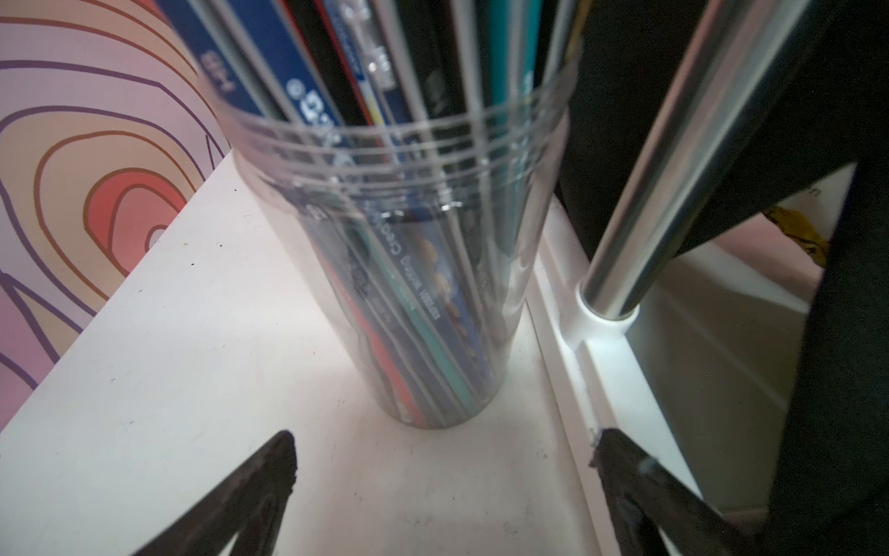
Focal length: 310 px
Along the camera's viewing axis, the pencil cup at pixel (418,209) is 5.9 centimetres out.
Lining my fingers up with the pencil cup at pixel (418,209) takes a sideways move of 0.6 centimetres to the left.
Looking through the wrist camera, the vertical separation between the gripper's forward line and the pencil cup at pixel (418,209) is 7.1 centimetres up.
